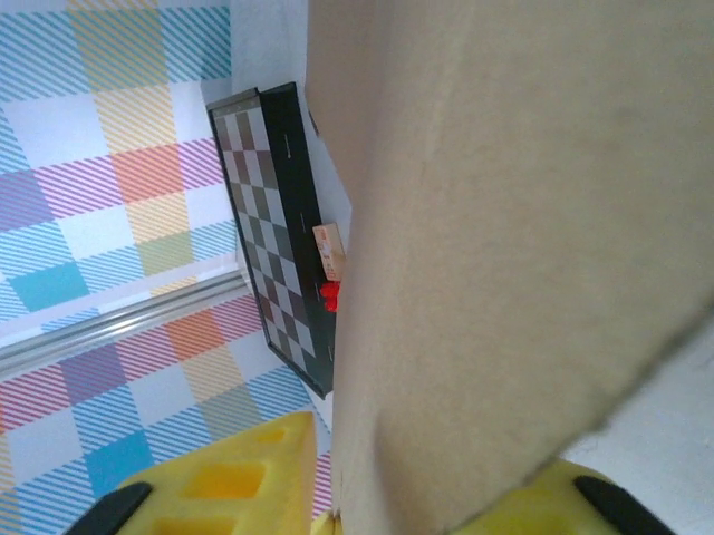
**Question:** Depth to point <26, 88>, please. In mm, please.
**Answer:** roughly 464 millimeters

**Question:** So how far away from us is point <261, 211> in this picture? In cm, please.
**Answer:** roughly 50.4 centimeters

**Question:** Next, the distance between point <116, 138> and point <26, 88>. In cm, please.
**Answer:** roughly 10.7 centimeters

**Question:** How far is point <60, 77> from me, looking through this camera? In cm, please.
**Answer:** roughly 47.2 centimeters

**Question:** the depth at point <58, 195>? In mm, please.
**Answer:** roughly 572 millimeters

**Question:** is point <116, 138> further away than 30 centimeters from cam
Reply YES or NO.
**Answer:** YES

